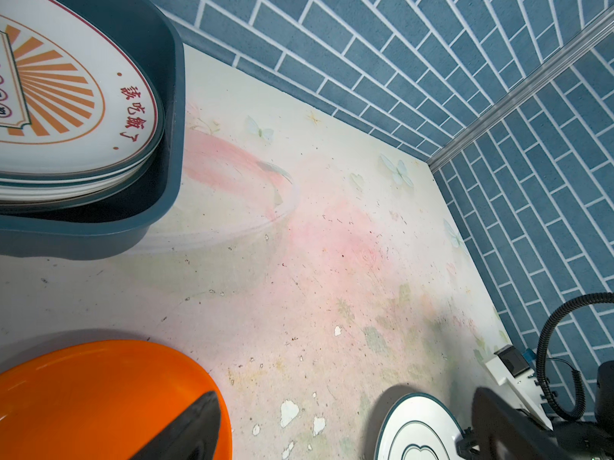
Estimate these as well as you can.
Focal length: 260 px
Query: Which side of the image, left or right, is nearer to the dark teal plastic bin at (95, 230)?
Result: left
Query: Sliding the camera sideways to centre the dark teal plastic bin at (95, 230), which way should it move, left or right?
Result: left
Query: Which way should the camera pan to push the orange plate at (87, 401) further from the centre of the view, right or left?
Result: right
